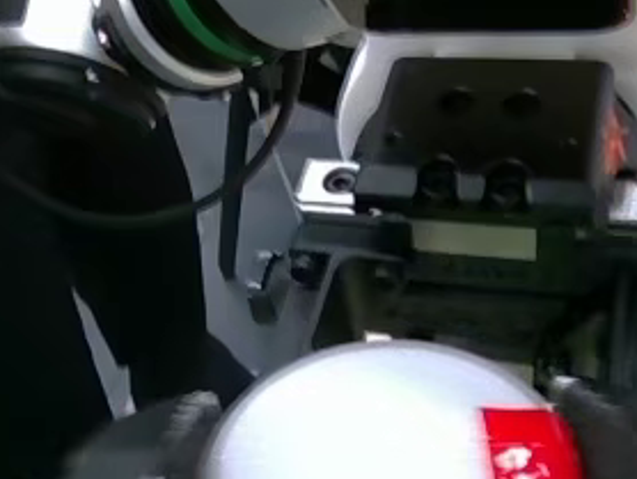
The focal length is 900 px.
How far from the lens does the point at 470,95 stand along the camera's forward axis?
0.140 metres

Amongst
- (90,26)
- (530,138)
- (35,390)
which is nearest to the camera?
(530,138)

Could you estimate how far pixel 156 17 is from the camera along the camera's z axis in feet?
0.888

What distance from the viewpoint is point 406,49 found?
15.0cm

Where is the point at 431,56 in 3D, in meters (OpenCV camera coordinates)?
(0.018, -0.029, 0.148)

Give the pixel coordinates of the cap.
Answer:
(372, 475)

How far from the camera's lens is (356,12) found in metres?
0.146

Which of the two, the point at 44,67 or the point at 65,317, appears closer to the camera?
the point at 44,67

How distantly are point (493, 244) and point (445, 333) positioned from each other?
2.7 centimetres

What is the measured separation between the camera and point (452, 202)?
130 millimetres

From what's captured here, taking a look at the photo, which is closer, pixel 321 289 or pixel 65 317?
pixel 321 289

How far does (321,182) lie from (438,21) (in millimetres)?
30

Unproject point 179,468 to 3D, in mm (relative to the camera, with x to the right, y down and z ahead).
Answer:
(-13, 21, 83)

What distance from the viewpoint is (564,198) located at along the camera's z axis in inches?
4.90

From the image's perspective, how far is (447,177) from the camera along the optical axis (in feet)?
0.433

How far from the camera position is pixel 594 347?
13.8 cm

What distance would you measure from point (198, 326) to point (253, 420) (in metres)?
0.929
